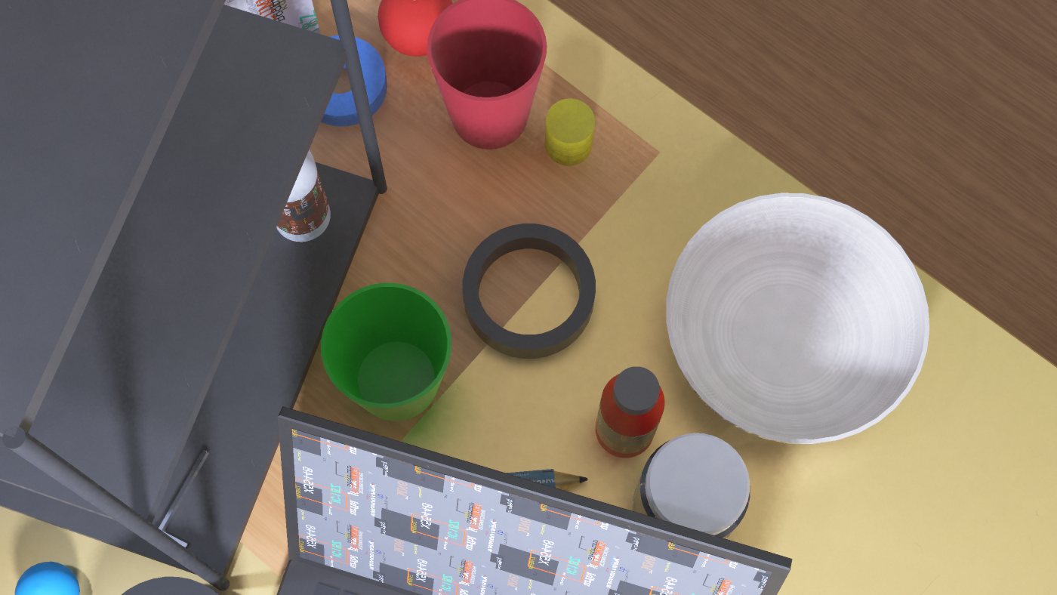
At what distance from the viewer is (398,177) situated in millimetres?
1136

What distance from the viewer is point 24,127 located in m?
0.650

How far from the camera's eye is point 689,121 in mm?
1153

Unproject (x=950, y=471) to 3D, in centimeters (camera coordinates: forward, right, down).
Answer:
(106.5, 30.6, 12.6)

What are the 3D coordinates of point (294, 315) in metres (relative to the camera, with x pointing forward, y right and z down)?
(1.087, -0.173, 0.013)

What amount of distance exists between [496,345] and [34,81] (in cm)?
48.4

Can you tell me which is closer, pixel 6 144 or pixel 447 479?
pixel 6 144

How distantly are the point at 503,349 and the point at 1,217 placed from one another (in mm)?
496

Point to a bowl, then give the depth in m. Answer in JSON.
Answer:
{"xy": [797, 318], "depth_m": 1.098}

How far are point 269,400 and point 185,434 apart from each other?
0.753 ft

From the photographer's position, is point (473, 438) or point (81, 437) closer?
point (81, 437)

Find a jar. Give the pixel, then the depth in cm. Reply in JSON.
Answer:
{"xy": [694, 485], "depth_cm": 96.4}

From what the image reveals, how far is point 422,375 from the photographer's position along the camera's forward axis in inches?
42.56

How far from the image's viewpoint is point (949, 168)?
2155 mm

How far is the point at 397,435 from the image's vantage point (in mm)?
1071

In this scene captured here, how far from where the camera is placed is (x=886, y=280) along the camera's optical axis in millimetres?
1082

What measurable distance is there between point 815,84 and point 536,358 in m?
1.239

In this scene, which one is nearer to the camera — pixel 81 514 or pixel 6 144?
pixel 6 144

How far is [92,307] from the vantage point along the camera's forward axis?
0.856 metres
